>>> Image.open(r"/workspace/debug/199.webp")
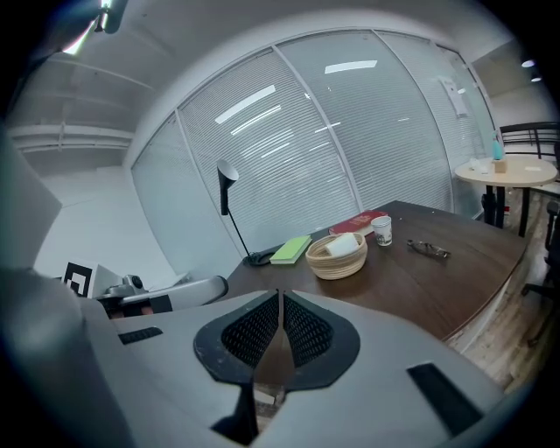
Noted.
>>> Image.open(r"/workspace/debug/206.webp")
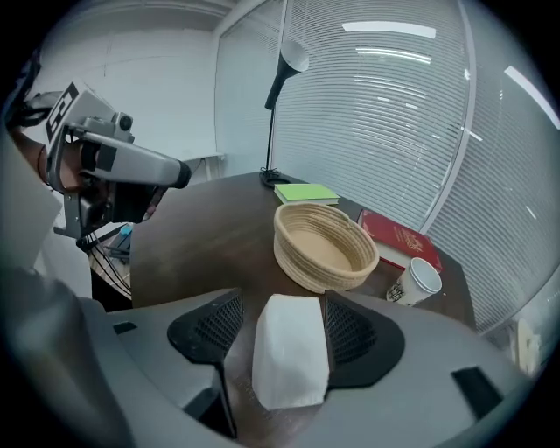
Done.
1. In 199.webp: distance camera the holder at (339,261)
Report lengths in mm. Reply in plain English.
Its depth is about 357 mm.
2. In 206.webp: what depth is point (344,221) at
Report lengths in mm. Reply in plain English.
It's about 265 mm away.
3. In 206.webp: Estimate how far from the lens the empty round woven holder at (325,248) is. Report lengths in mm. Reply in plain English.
It's 295 mm away.
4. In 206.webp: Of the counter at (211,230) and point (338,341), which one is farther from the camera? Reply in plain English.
That would be the counter at (211,230).
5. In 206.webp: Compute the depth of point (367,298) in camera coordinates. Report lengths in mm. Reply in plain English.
It's 62 mm away.
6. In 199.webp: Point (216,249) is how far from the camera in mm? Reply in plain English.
1180 mm from the camera.
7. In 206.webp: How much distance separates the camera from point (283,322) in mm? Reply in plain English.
It's 101 mm away.
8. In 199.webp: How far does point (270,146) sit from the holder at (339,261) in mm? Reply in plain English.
Roughly 877 mm.
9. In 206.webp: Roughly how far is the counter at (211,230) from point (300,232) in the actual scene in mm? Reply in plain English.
Approximately 228 mm.
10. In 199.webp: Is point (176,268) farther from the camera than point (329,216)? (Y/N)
Y
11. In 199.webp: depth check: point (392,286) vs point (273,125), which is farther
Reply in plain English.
Point (273,125) lies farther out.
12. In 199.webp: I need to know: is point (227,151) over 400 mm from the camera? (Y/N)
Y
